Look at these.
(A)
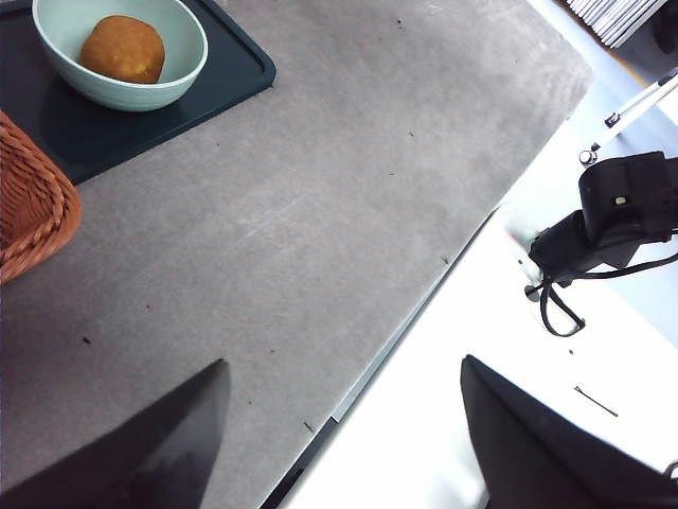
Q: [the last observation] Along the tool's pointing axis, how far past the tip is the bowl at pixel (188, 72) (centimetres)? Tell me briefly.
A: Roughly 31.6 cm ahead of the tips.
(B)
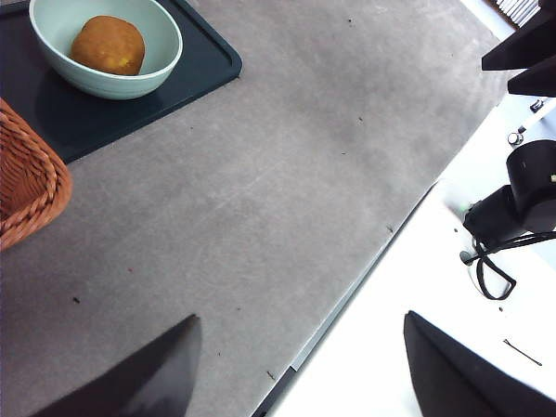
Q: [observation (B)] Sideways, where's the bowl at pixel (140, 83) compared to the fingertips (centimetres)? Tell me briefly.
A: Close to 13.8 cm left.
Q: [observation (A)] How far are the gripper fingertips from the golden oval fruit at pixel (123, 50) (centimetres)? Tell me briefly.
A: Close to 34.6 cm.
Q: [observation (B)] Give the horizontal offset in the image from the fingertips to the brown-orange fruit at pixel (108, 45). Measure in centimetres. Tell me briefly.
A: It's 17.0 cm left.
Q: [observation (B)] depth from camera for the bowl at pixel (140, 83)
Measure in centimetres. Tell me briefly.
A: Depth: 35.4 cm.
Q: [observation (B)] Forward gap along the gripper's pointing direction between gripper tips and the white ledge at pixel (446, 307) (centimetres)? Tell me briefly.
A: Approx. 29.6 cm.
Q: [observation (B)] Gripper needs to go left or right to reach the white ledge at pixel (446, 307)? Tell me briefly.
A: Confirmed: right.
